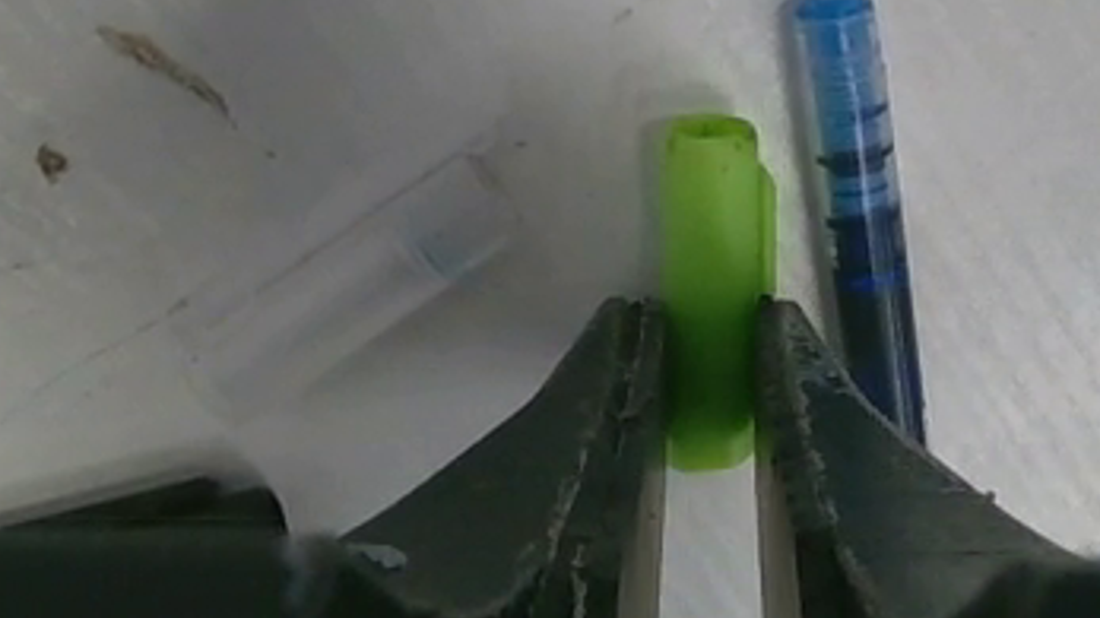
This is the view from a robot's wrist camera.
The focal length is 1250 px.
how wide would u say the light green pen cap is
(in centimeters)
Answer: 1.3
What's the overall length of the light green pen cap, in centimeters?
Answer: 4.3
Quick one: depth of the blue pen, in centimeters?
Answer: 13.9
